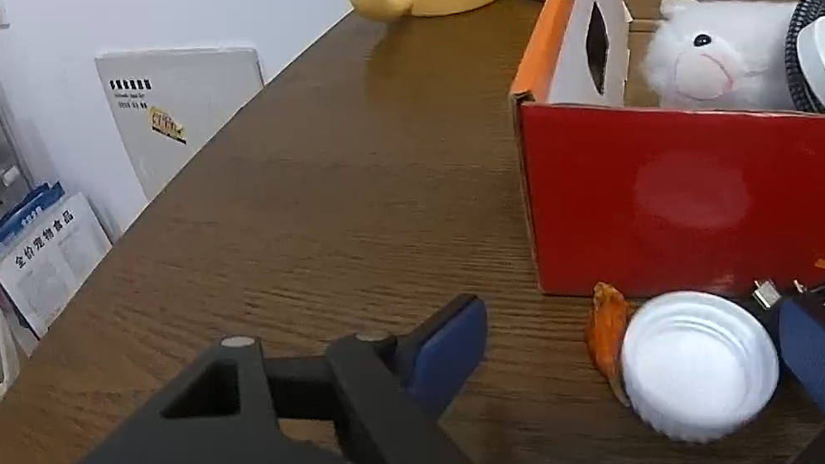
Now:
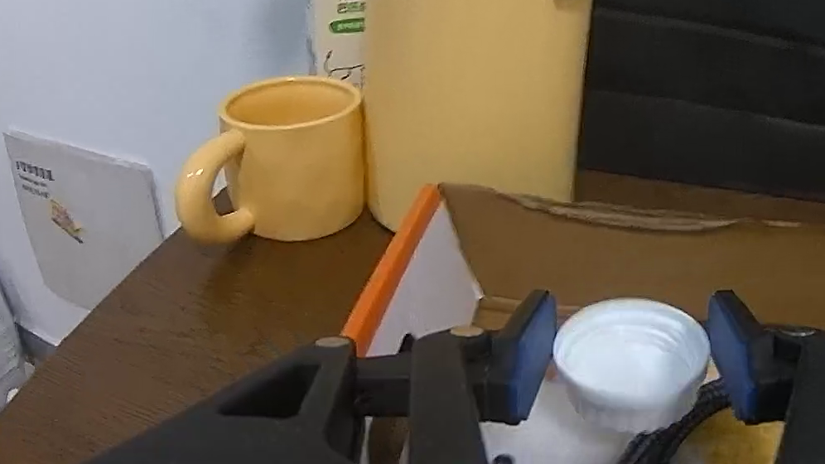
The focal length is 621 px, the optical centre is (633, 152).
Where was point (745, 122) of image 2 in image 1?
out of view
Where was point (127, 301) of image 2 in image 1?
[300, 74]
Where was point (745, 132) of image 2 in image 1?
out of view
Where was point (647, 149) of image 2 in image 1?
out of view
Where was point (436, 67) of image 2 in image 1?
out of view
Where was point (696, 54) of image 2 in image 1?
out of view
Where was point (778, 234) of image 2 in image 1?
out of view
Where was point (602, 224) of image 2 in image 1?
out of view
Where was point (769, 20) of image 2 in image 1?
out of view
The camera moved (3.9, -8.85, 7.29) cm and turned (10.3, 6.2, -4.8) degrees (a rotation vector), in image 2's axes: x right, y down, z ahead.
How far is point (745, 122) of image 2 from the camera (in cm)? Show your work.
Match in image 1: out of view, so can't triangulate
Depth ≈ 47.5 cm
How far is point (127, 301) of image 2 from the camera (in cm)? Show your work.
Match in image 1: (300, 74)
Lens distortion: too large to triangulate
Depth ≈ 24.7 cm
